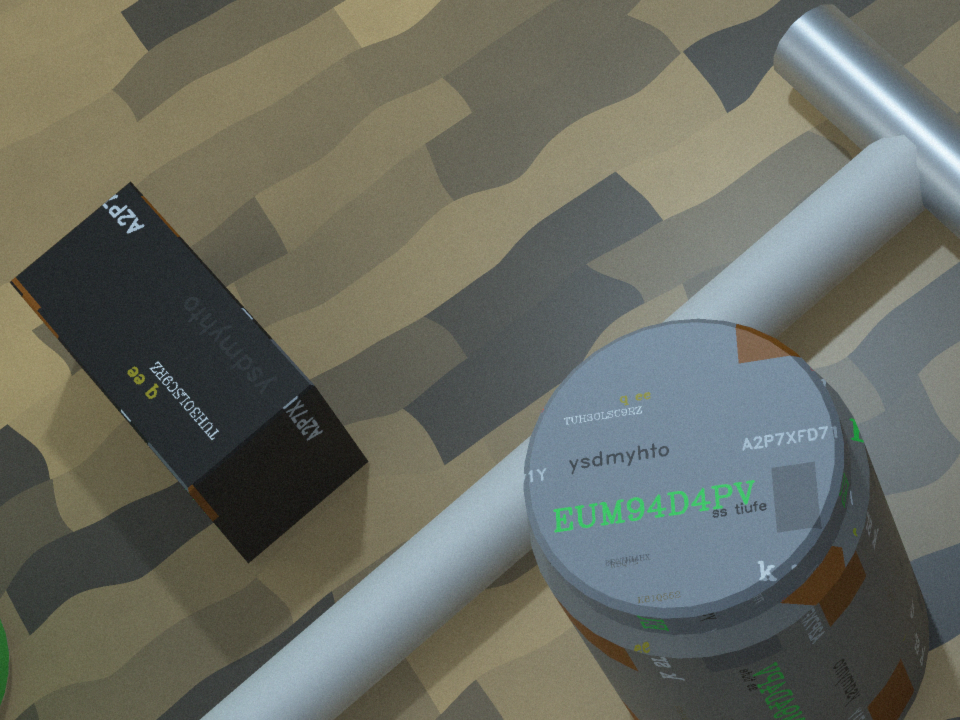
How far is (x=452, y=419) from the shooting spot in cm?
98.8

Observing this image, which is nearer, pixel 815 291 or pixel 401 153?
pixel 815 291

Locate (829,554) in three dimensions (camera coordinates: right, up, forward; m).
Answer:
(0.086, -0.048, 0.812)

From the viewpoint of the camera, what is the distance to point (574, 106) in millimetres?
1025

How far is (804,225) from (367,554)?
16.1cm

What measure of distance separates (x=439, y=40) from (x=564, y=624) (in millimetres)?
207

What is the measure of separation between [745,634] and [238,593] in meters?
0.22

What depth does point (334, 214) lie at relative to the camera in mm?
1030

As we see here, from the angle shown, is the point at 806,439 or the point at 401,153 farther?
the point at 401,153

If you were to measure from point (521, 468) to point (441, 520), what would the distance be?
27mm

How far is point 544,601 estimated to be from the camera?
3.130ft

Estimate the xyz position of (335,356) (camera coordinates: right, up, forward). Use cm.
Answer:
(-4.4, 0.1, 100.8)

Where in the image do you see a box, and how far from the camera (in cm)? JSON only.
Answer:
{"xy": [191, 371], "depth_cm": 95.4}

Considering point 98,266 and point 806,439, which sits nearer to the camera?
point 806,439

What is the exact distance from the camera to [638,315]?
98.7 cm

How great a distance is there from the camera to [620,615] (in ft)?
2.65

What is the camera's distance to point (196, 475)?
0.94 metres

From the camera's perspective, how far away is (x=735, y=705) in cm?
84.3
